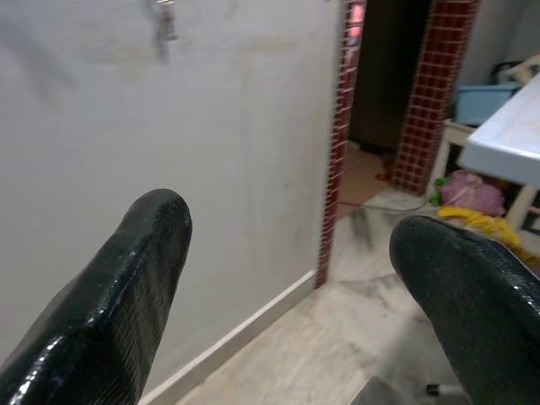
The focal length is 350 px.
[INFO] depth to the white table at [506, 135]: 54.2 cm
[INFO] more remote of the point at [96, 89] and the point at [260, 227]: The point at [260, 227]
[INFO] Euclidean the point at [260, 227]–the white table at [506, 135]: 56.2 cm
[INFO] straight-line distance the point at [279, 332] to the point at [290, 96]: 70.6 cm
